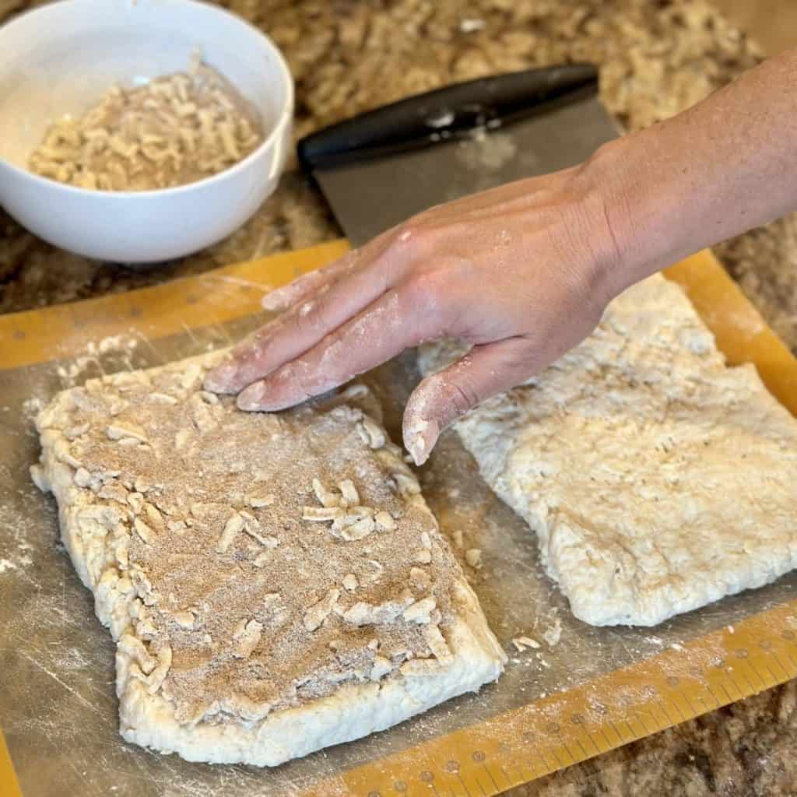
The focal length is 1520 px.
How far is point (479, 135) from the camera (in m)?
0.776
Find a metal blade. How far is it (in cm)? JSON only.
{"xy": [461, 168], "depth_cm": 76.1}
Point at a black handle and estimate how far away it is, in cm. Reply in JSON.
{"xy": [445, 114], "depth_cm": 76.7}
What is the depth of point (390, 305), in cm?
60.8
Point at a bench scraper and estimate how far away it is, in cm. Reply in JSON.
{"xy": [456, 145], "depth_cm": 77.0}
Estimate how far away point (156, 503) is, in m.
0.603
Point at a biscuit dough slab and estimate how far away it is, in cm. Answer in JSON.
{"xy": [256, 567], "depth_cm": 58.8}
